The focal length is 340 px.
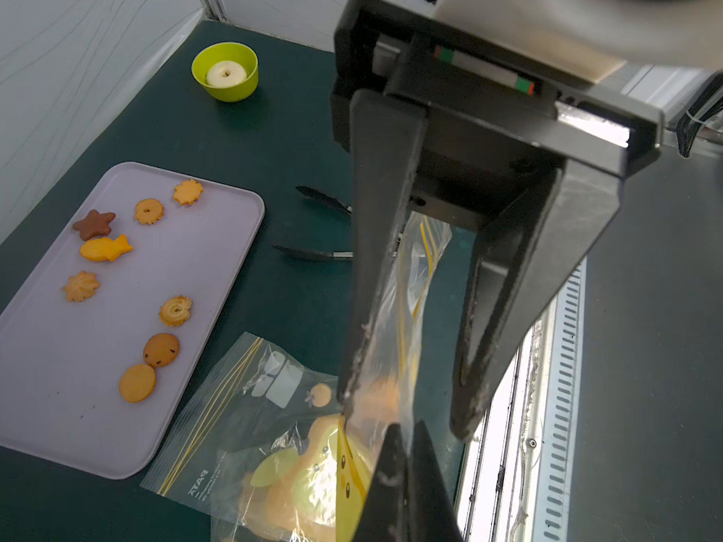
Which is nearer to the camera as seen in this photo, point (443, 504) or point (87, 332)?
point (443, 504)

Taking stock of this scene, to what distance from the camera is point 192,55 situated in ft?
2.360

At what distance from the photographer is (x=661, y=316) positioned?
46.3 cm

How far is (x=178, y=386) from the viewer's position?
484mm

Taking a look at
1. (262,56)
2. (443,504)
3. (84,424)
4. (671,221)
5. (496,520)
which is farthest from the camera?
(262,56)

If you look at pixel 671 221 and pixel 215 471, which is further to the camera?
pixel 671 221

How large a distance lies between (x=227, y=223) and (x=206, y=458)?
303 millimetres

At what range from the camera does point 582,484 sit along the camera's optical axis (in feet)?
1.320

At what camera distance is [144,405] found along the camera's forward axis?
18.78 inches

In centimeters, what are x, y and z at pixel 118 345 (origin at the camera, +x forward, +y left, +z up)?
(50.7, 31.6, -9.0)

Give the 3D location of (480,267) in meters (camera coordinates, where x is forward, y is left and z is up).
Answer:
(0.117, -0.043, 0.001)

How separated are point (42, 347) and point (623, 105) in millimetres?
661

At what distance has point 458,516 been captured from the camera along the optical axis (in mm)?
406

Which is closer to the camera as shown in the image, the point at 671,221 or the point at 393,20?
the point at 393,20

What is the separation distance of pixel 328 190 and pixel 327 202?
33 mm

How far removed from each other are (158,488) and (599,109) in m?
0.534

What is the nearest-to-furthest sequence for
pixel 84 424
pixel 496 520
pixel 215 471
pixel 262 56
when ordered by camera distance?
pixel 496 520, pixel 215 471, pixel 84 424, pixel 262 56

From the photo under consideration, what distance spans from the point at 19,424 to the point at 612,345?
2.523 feet

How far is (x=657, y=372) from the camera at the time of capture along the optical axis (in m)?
0.438

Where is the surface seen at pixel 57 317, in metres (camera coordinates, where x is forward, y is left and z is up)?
(0.527, 0.405, -0.057)

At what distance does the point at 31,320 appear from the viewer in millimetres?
528

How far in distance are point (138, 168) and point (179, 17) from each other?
0.359 meters

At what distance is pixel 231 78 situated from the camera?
64.6cm
